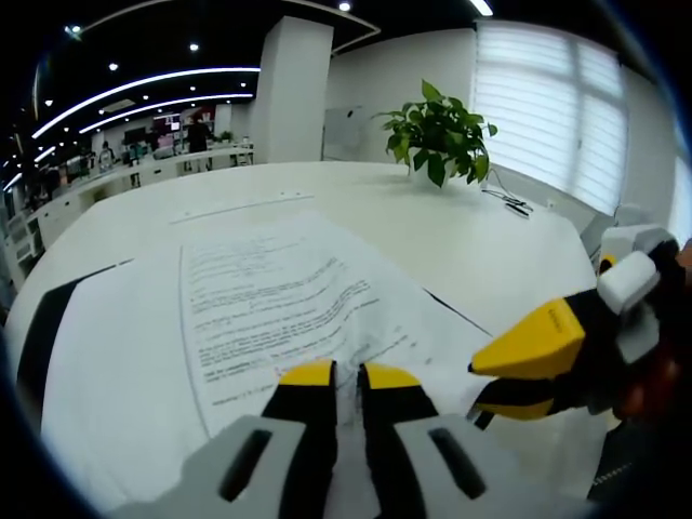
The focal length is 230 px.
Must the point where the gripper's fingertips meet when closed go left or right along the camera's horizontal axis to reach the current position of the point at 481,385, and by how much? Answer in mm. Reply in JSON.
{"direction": "right", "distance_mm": 75}

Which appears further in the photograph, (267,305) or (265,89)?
(265,89)

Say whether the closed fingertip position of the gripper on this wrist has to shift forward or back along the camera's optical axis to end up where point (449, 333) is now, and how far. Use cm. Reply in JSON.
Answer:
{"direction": "forward", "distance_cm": 2.6}

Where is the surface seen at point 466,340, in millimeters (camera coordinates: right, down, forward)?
(82, 57, 136)

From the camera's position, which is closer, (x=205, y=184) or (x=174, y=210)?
(x=174, y=210)

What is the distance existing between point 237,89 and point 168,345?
24.512 feet

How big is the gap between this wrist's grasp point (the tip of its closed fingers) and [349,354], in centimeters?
1.1

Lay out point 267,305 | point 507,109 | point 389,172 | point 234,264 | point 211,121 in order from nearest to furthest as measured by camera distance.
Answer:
point 267,305
point 234,264
point 389,172
point 507,109
point 211,121

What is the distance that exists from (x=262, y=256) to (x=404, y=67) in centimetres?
318.5

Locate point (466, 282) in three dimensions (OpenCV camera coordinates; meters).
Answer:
(0.128, 0.026, 0.223)

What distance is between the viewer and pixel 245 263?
0.651 ft

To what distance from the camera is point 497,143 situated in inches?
64.58

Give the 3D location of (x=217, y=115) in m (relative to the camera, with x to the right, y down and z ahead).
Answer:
(-3.951, -4.348, 5.014)

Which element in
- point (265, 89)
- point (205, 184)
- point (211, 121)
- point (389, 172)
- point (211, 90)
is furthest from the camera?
point (211, 121)

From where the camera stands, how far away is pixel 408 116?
646 mm

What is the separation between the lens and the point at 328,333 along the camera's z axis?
138 millimetres

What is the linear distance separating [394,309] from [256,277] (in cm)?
11.5

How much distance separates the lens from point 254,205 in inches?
14.91

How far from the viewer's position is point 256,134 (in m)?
2.458

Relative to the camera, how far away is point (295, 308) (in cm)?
15.5

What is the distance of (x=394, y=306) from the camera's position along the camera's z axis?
16.4cm

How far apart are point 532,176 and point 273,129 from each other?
275.5cm

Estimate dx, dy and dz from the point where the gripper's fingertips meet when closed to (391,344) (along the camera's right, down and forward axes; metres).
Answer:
(0.024, -0.005, 0.018)

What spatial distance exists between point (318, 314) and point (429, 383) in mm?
86

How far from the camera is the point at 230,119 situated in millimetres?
5347

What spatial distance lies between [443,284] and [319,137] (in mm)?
2969
